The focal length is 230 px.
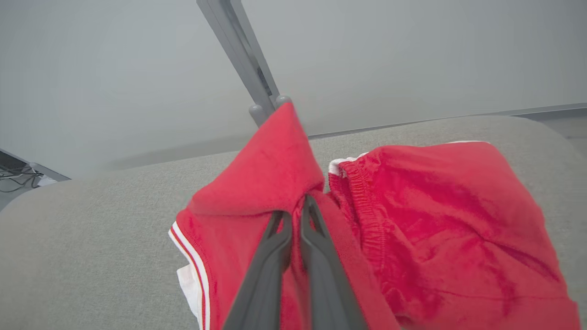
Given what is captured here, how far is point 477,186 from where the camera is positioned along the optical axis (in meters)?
0.17

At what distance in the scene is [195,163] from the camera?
0.36 meters

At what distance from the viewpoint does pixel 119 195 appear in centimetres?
36.9

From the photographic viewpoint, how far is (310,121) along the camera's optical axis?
65.5 centimetres

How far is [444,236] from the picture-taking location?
17.2cm

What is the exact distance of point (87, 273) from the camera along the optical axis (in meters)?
0.29

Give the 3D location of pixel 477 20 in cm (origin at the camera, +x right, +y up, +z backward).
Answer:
(33.4, 25.7, -39.6)

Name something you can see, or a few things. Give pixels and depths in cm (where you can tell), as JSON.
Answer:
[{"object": "elastic waistband", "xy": [370, 221], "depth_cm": 18.3}, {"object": "garment", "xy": [257, 196]}]

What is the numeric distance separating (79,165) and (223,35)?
0.84 m

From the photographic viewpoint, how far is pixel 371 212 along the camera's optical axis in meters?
0.19

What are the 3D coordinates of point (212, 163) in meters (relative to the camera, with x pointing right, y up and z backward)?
(-0.125, -0.002, -0.353)

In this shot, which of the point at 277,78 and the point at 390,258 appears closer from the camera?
the point at 390,258

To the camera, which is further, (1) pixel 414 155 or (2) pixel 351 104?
(2) pixel 351 104

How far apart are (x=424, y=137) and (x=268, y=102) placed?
411 mm

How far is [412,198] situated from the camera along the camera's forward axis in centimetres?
19.5

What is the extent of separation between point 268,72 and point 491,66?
48.7 centimetres

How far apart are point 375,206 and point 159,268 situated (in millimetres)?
255

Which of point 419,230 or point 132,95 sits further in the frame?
point 132,95
